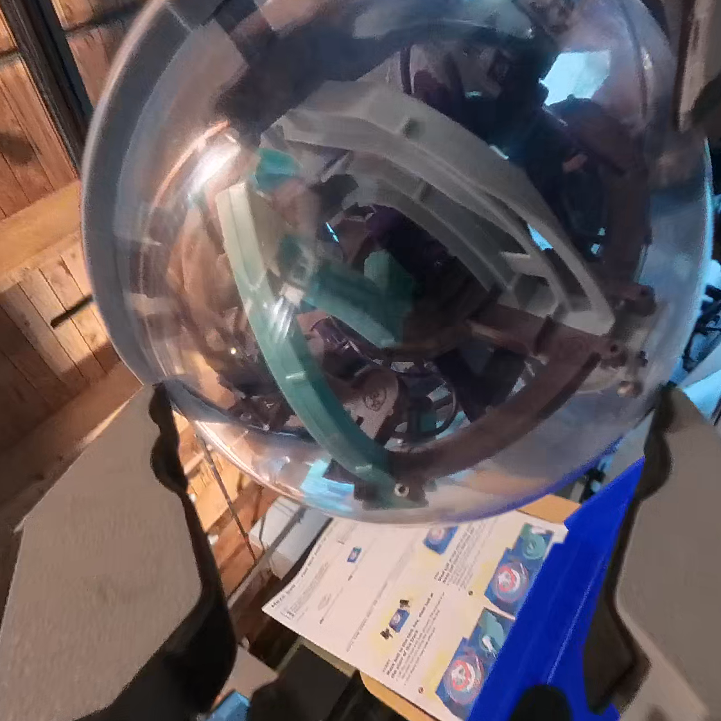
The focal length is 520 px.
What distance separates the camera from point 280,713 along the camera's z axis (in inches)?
2.17

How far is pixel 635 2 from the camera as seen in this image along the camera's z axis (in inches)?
3.95

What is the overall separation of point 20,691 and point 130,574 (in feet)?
0.058

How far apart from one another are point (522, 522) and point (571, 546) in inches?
3.74

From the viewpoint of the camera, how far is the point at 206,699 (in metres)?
0.070

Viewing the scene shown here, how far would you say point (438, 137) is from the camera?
3.69 inches

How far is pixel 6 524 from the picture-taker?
3473 millimetres

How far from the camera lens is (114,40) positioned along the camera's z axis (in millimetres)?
2738

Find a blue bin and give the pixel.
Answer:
[564, 603]

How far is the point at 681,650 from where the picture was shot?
0.188 feet

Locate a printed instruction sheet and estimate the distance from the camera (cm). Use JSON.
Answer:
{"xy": [411, 603], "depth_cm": 65.6}

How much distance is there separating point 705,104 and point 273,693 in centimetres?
11.9

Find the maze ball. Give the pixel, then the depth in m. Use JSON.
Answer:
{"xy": [399, 201], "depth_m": 0.100}

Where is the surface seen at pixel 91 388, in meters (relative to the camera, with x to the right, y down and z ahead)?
(-1.739, 0.223, 3.607)

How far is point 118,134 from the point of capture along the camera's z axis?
108 mm

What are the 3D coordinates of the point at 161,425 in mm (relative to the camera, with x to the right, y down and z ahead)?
(-41, 15, 112)

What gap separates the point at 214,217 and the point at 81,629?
0.247ft
